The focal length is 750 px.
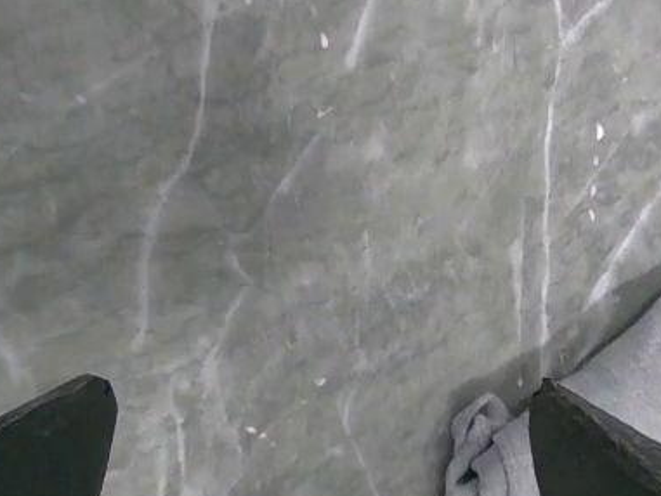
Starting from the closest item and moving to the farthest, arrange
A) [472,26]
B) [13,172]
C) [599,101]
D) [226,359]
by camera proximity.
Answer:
[13,172] → [226,359] → [472,26] → [599,101]

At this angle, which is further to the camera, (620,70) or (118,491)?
(620,70)

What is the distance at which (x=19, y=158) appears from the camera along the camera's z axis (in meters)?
0.200

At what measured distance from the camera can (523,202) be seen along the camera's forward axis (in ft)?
0.864

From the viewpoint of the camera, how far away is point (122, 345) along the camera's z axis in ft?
0.699

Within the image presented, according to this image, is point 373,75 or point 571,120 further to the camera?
point 571,120

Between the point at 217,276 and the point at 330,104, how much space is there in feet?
0.206

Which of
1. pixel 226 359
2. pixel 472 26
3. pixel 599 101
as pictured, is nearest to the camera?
pixel 226 359

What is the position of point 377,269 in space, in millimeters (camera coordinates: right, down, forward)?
(15, 7, 243)

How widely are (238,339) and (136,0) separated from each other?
99 millimetres

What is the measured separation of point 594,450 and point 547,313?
16.9cm

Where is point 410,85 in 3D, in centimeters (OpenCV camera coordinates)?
(2.6, -5.1, 24.3)

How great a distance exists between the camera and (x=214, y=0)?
0.713 feet

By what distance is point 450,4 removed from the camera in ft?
0.810

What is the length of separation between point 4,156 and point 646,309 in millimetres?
233

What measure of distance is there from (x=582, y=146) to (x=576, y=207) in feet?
0.072

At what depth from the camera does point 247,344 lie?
0.746ft

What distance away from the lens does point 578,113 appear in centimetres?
27.0

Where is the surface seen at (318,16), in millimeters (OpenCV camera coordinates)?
(-3, -69, 230)

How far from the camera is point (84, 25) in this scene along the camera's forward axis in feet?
0.670

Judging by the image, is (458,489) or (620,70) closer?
(458,489)

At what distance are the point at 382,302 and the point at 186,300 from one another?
64 mm

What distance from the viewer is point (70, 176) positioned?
20.5 cm
